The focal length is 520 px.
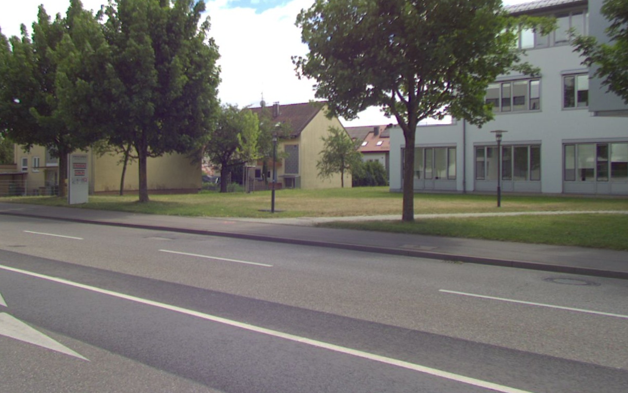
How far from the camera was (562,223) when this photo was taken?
15200mm

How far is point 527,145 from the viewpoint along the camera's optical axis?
35973mm

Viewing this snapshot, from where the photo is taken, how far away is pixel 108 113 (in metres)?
20.4

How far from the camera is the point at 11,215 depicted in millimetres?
20560

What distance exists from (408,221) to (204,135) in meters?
11.2

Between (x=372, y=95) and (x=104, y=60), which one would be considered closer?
(x=372, y=95)

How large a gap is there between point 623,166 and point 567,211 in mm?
20527

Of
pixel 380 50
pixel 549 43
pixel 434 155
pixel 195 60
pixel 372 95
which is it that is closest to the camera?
pixel 380 50

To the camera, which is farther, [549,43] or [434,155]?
[434,155]

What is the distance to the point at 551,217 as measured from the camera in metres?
16.6

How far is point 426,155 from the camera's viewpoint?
35.9m

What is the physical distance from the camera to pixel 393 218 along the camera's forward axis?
17322mm

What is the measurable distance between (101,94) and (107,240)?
1024 cm

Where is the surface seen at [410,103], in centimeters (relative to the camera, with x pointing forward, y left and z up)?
(1625, -290, 277)

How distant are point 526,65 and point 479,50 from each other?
2838 mm

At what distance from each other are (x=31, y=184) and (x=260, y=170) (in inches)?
1069

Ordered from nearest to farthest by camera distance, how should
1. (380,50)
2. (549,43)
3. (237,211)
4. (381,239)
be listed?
(381,239), (380,50), (237,211), (549,43)

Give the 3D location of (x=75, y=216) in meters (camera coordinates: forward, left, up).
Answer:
(18.90, 9.16, -0.80)

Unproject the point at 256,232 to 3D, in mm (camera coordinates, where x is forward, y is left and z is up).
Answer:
(14141, 1598, -937)

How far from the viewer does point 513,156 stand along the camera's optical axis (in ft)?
127

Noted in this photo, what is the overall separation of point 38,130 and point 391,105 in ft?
62.8

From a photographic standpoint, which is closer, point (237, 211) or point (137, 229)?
point (137, 229)

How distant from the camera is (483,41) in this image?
1418 centimetres
